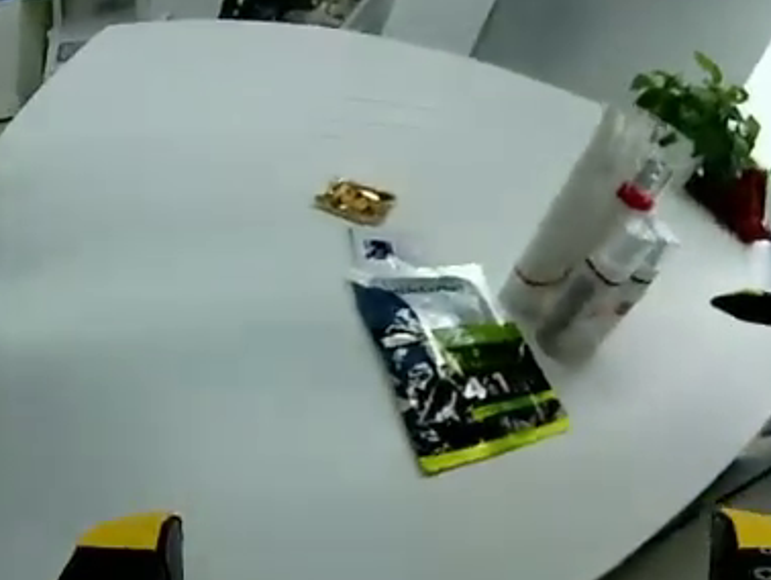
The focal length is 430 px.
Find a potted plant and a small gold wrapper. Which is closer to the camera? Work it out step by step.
Potted plant: pixel (712, 139), depth ≈ 81.0 cm
Small gold wrapper: pixel (357, 205), depth ≈ 37.5 cm
Compare the depths: 37.5 < 81.0
Answer: small gold wrapper
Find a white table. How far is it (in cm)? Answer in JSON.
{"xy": [156, 284], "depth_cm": 24.0}
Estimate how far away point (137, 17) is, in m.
1.12
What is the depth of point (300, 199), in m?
0.35
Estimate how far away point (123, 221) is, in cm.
26.2
